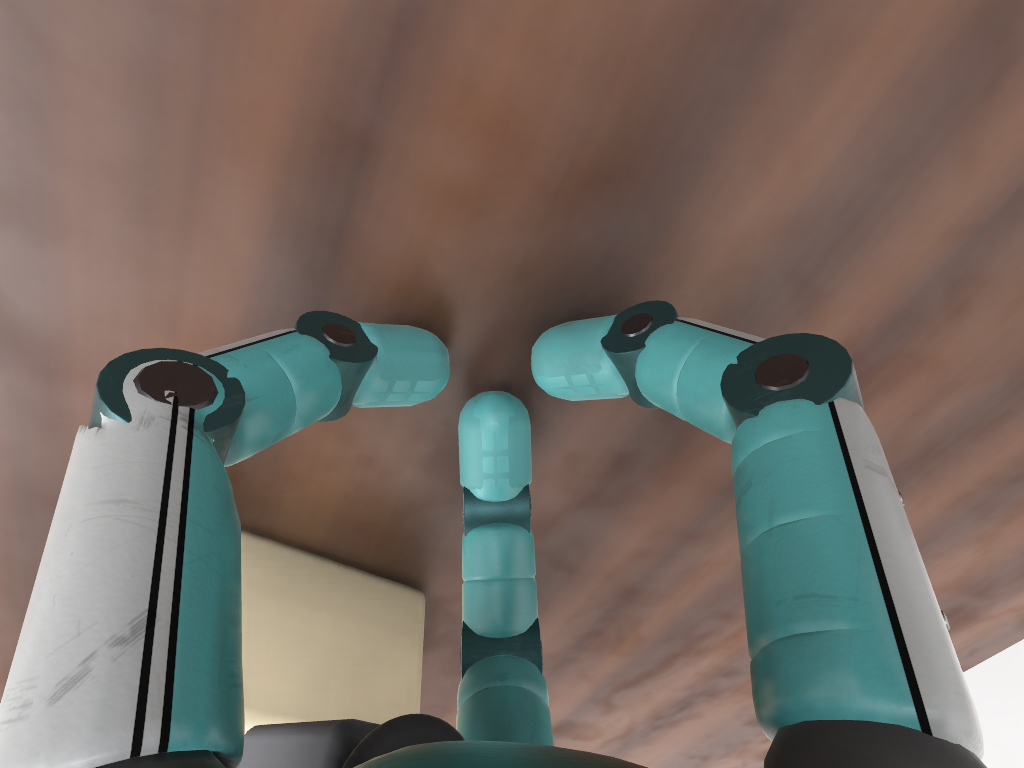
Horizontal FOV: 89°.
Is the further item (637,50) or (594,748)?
(594,748)

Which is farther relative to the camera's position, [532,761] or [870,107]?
[870,107]

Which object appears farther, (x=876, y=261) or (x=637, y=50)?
(x=876, y=261)

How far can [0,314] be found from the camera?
4.73 inches

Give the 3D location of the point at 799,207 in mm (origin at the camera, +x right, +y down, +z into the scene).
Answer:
(65, -40, 119)

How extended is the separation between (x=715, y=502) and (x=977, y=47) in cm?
13.2

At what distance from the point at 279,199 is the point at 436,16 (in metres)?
0.047

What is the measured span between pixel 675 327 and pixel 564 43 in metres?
0.057

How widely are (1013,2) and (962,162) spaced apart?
0.095 ft

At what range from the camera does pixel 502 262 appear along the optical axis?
4.79 inches

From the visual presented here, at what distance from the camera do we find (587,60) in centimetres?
9.9

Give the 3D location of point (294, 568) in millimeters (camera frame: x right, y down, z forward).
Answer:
(-69, 59, 167)

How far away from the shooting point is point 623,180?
0.113m

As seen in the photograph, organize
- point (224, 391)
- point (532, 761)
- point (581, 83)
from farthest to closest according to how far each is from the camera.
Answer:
point (581, 83) > point (224, 391) > point (532, 761)

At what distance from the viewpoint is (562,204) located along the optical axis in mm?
115

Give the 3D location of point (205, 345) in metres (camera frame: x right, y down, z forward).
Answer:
(-0.075, -0.009, 0.129)

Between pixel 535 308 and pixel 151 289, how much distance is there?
3.49 inches

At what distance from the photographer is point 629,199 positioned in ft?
0.378

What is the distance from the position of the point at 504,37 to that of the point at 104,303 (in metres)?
0.106

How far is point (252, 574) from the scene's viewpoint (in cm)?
15.7

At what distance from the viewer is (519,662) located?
115 millimetres

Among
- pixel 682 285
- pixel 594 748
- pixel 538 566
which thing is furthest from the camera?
pixel 594 748

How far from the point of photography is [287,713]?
0.449ft
